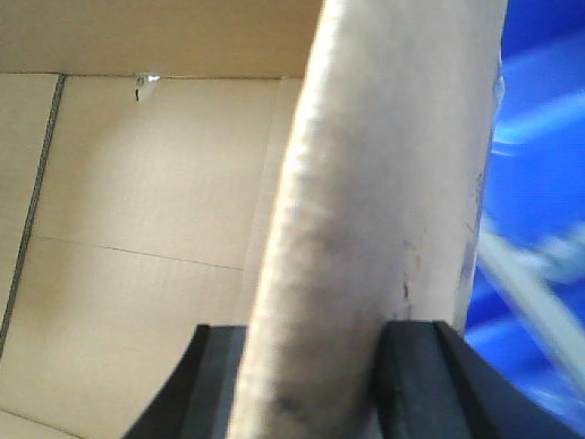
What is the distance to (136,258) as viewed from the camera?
394 mm

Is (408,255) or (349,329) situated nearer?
(349,329)

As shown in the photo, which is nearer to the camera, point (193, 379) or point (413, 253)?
point (193, 379)

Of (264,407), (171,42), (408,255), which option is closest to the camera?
(264,407)

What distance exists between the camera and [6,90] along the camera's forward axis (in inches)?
18.18

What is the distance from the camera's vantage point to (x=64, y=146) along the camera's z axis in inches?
17.15

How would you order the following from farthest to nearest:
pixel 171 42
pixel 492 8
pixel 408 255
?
pixel 171 42
pixel 492 8
pixel 408 255

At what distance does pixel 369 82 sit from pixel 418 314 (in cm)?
7.0

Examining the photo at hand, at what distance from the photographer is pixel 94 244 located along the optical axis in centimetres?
41.2

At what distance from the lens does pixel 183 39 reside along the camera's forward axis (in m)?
0.347

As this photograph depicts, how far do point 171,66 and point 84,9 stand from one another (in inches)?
2.59

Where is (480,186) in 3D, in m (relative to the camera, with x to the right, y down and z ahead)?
(0.084, -0.015, 0.250)

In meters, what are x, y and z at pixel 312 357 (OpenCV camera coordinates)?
(0.003, 0.019, 0.078)

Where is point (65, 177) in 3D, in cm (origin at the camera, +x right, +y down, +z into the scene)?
(-16.9, -3.2, 43.1)

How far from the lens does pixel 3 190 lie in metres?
0.450

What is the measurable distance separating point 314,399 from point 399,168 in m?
0.043

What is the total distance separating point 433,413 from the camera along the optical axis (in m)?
0.080

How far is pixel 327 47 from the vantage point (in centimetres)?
7.9

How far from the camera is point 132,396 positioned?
0.371m

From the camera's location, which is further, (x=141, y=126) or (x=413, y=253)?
(x=141, y=126)

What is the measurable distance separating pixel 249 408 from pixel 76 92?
0.415 m

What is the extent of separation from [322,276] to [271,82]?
31.9cm

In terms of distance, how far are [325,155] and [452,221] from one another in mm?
104
